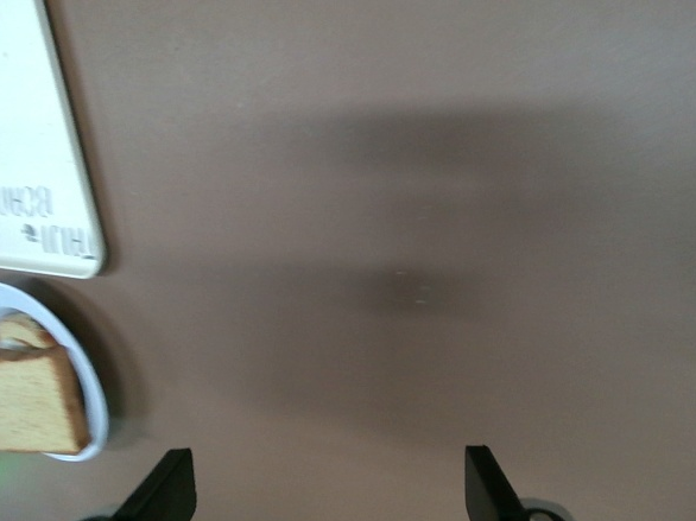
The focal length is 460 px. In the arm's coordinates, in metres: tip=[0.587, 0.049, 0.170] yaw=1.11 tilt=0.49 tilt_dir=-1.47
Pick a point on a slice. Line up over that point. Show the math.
Slice: pixel (30, 400)
Where the gripper would land: (447, 289)
Offset right in the picture ≈ -0.398 m
Offset up in the picture ≈ -0.153 m
Picture right, in the arm's axes = (cos(yaw), sin(yaw)) = (cos(1.11), sin(1.11)) = (0.445, 0.896)
Picture up, in the arm's axes = (-sin(yaw), cos(yaw)) = (-0.896, 0.445)
Move = offset right × picture right + offset up × picture up = -0.398 × (0.445, 0.896) + (-0.153) × (-0.896, 0.445) = (-0.040, -0.425) m
New position = tip + move = (0.587, 0.049) + (-0.040, -0.425) = (0.547, -0.376) m
Distance to move = √((-0.040)² + (-0.425)²) = 0.427 m
Lined up before moving (within 0.02 m)? 0.427 ≥ 0.02, so no
